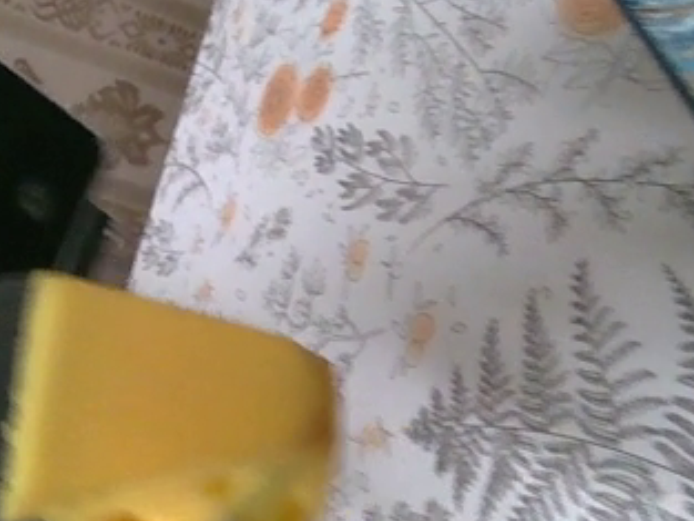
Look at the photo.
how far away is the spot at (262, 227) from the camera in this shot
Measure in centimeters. It's roughly 43.9 cm from the lens.
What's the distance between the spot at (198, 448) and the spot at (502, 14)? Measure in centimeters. Approximately 25.7 cm.
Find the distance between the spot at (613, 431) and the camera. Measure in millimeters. I'd say 236 mm.
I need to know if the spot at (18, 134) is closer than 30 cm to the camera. yes
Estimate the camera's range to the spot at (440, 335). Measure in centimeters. It's 30.3 cm away.
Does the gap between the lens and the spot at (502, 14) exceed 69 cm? no
